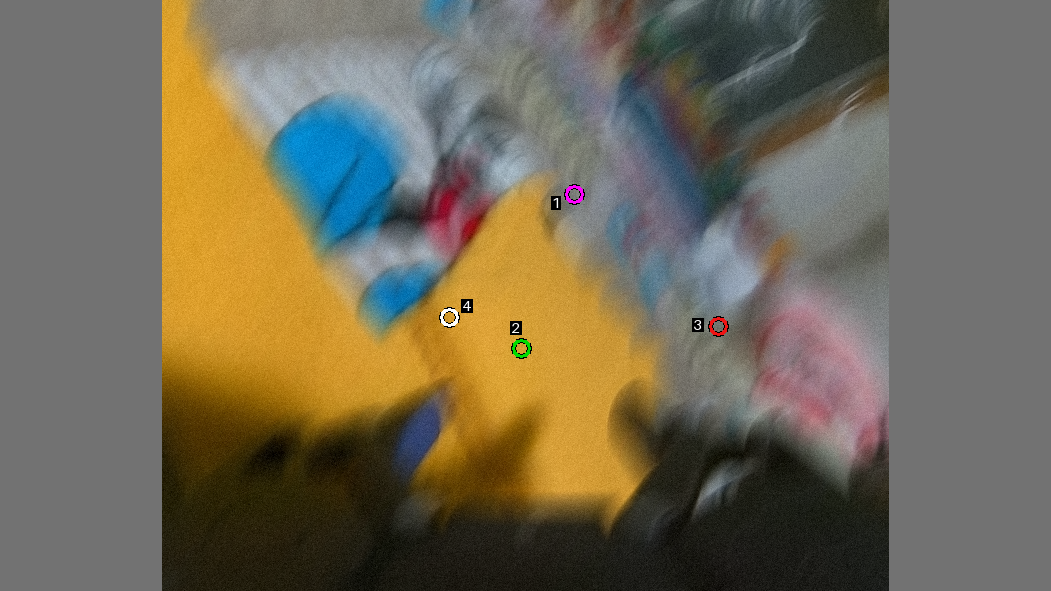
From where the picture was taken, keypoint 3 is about 1118 millimetres away.
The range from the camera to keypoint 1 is 531 millimetres.
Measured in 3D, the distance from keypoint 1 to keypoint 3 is 835 millimetres.
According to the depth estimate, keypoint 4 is 182 millimetres from the camera.
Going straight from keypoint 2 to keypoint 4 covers 59 millimetres.
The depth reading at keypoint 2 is 226 millimetres.
